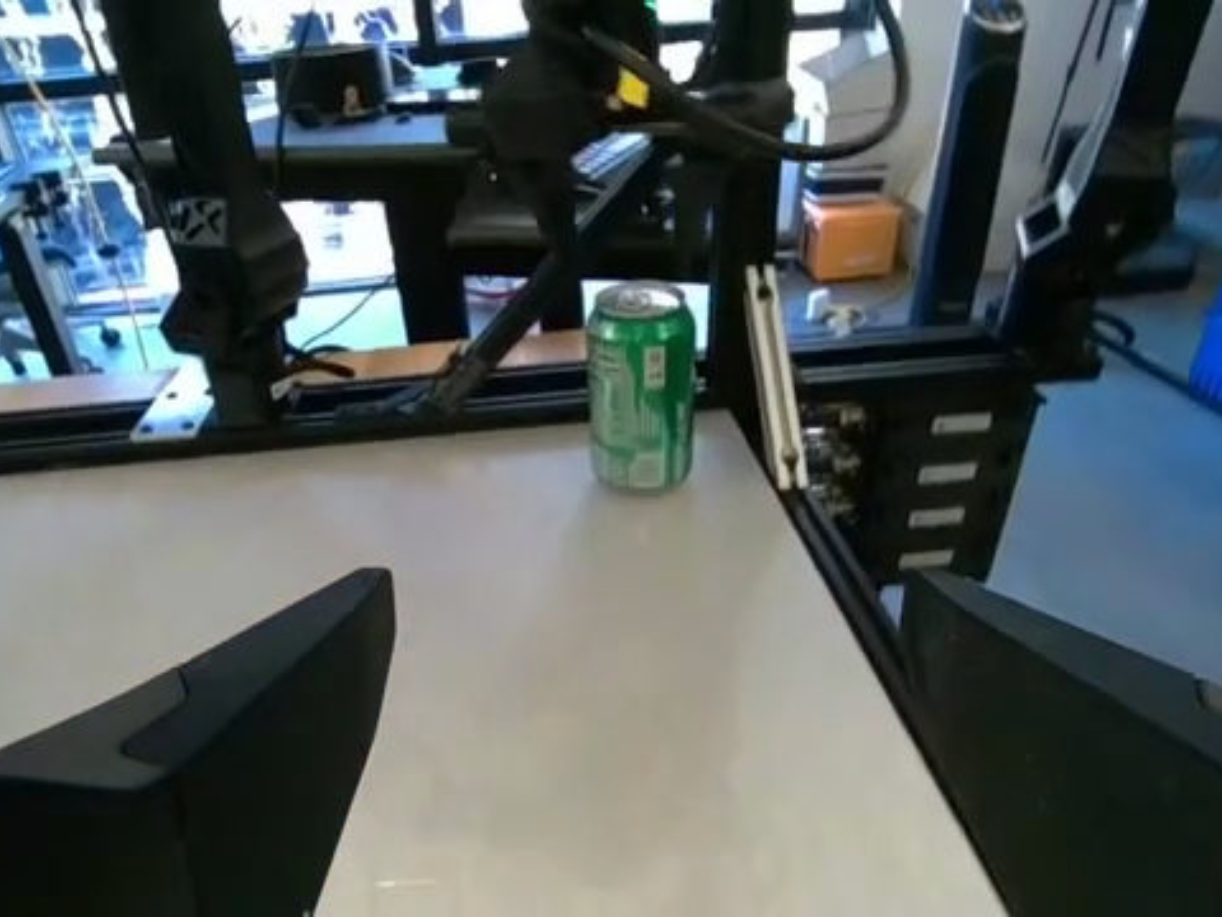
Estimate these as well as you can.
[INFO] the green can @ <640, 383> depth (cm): 47.5
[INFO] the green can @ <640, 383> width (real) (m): 0.063
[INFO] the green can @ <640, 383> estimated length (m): 0.125
